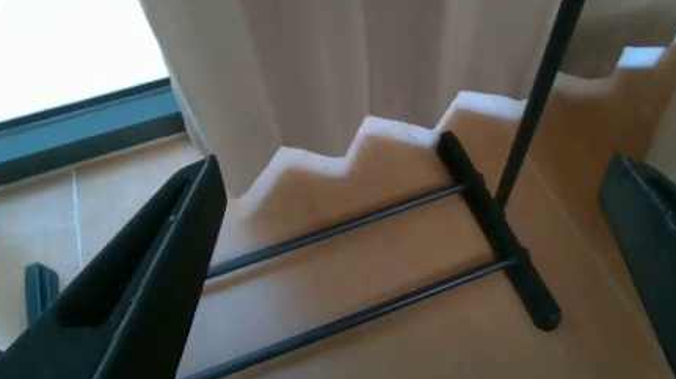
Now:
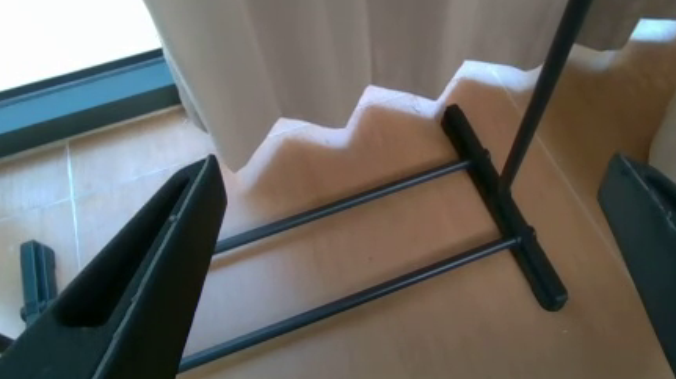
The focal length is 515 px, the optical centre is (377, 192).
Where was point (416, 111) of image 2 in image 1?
[413, 140]
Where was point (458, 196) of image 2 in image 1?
[453, 219]
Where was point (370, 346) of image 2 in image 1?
[368, 367]
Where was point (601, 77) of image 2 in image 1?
[589, 104]
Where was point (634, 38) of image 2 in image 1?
[620, 65]
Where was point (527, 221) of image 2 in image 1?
[521, 243]
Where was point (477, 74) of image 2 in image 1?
[472, 104]
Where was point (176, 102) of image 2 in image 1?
[180, 129]
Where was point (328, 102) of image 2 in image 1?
[328, 128]
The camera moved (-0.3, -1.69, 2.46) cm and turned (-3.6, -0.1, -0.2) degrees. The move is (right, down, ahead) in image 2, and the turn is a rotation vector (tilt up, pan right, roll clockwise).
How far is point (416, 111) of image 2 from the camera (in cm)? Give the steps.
Match in image 1: (413, 140)
Lens distortion: small
Corrected for the turn = (413, 140) rotated by (3.6, 0.1, 0.2) degrees = (414, 107)
Shift in y = 107 - 111 = -4 px, too small to triangulate
Depth ≈ 103.0 cm
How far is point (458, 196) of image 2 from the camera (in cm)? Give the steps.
Match in image 1: (453, 219)
Lens distortion: small
Corrected for the turn = (453, 219) rotated by (3.6, 0.1, 0.2) degrees = (454, 187)
Shift in y = 187 - 196 = -9 px, too small to triangulate
Depth ≈ 92.8 cm
